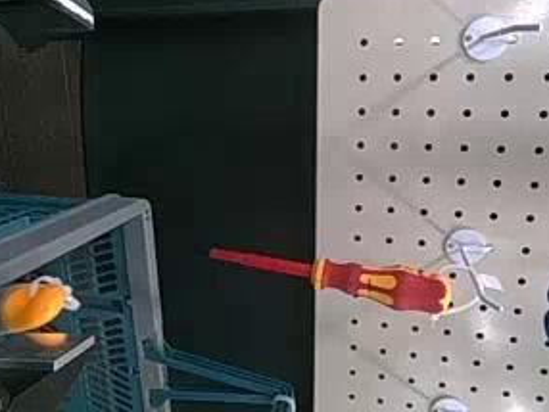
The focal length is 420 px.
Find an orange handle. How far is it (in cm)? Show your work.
Location: (407, 290)
Edge pixels: (311, 278), (450, 294)
Span in the image = √((450 − 311)² + (294 − 278)²) = 140 px
Actual span ≈ 10.0 cm
Distance from the camera = focal length × actual span ÷ span in the image = 420 × 10.0 ÷ 140 = 30.0 cm
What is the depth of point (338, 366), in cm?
42.6
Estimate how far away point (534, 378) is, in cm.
38.3
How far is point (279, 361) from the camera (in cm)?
46.4
